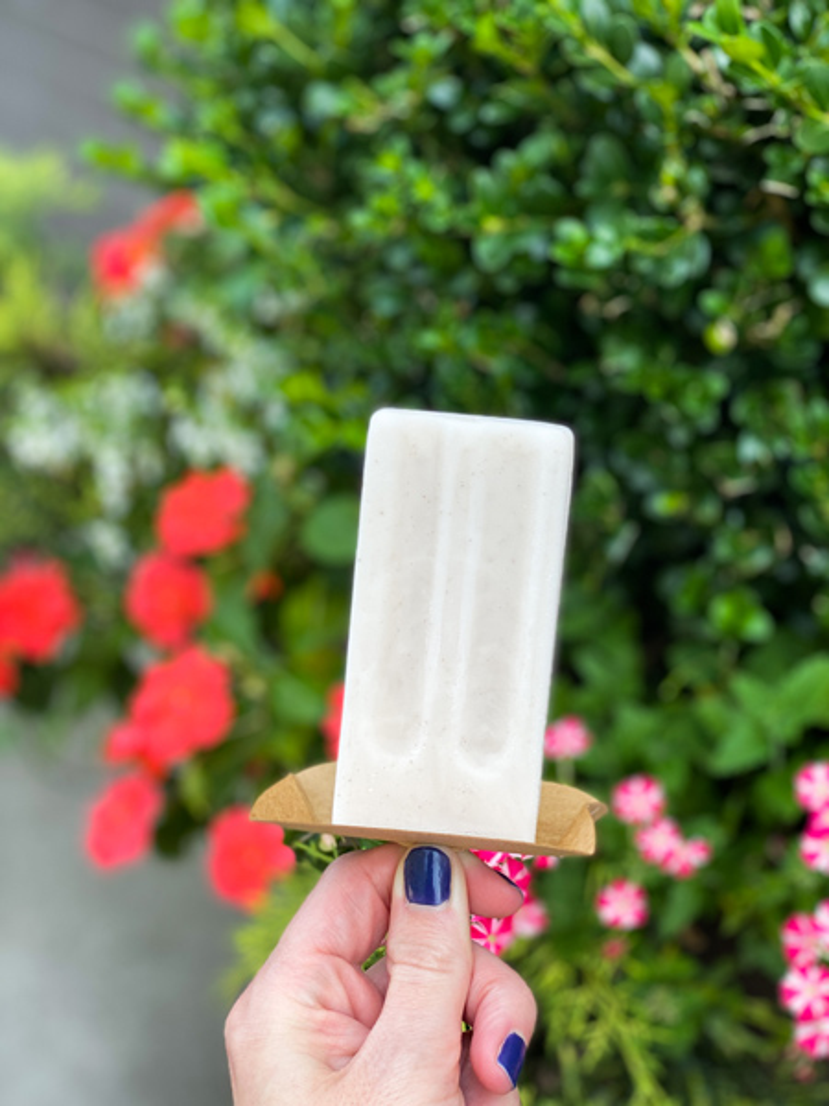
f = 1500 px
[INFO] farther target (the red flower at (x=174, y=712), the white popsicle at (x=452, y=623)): the red flower
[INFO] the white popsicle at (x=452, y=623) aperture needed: 5.1 centimetres
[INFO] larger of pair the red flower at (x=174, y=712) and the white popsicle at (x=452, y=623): the white popsicle
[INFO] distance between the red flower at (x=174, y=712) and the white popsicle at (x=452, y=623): 30.1 centimetres
